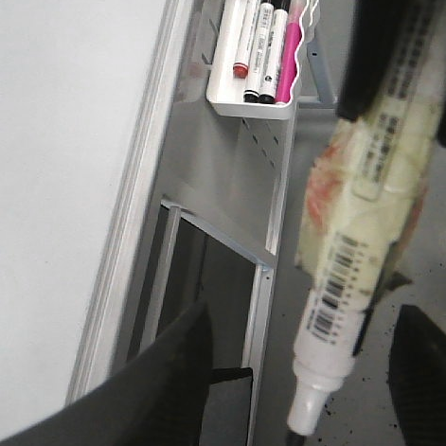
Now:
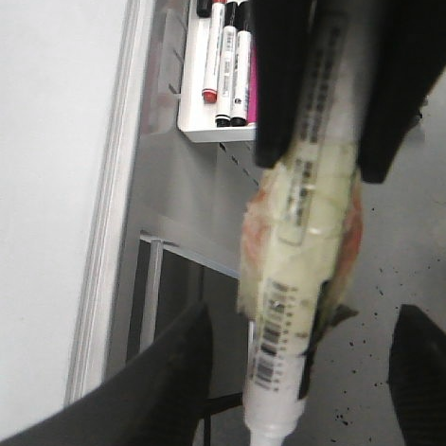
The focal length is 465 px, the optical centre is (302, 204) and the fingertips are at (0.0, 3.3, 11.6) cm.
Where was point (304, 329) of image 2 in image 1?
[368, 286]
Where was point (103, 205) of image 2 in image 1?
[134, 161]
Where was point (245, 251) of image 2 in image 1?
[309, 206]
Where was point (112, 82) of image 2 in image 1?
[152, 43]
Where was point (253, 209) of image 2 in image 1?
[322, 164]
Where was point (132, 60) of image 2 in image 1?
[174, 22]
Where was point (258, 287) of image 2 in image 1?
[322, 241]
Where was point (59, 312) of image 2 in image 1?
[82, 261]
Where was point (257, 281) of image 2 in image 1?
[321, 235]
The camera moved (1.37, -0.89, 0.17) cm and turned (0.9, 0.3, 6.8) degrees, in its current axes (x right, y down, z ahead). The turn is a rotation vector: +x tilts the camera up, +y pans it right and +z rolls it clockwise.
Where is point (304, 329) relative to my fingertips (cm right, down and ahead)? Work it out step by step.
Match in image 1: (368, 286)
Lens distortion: small
Corrected for the turn = (368, 286) rotated by (-0.9, -0.3, -6.8) degrees = (375, 285)
Shift in x = 375 − 304 = 71 px
Pixels from centre = 375 − 302 = 73 px
Depth = (focal length × move right − pixels from centre × move ahead) / shift = (465 × 1.37 − 73 × 0.17) / 71 = (637.05 − 12.41) / 71 = 624.64 / 71 = 8.8 cm
Right of the camera = (x − centre x) × depth / focal length = (304 − 302) × 8.8 / 465 = 0.0 cm
Down from the camera = (y − centre y) × depth / focal length = (329 − 204) × 8.8 / 465 = 2.4 cm
Offset = (right, down, depth) − fingertips = (0.0, 2.4, 8.8) − (0.0, 3.3, 11.6) = (0.0, -0.9, -2.8) cm
Between the fingers? no
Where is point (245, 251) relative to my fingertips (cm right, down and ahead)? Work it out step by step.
Match in image 1: (309, 206)
Lens distortion: small
Corrected for the turn = (309, 206) rotated by (-0.9, -0.3, -6.8) degrees = (307, 213)
Shift in x = 307 − 245 = 62 px
Pixels from centre = 307 − 302 = 5 px
Depth = (focal length × move right − pixels from centre × move ahead) / shift = (465 × 1.37 − 5 × 0.17) / 62 = (637.05 − 0.85) / 62 = 636.2 / 62 = 10.3 cm
Right of the camera = (x − centre x) × depth / focal length = (245 − 302) × 10.3 / 465 = -1.3 cm
Down from the camera = (y − centre y) × depth / focal length = (251 − 204) × 10.3 / 465 = 1.0 cm
Offset = (right, down, depth) − fingertips = (-1.3, 1.0, 10.3) − (0.0, 3.3, 11.6) = (-1.3, -2.3, -1.3) cm
Between the fingers? no
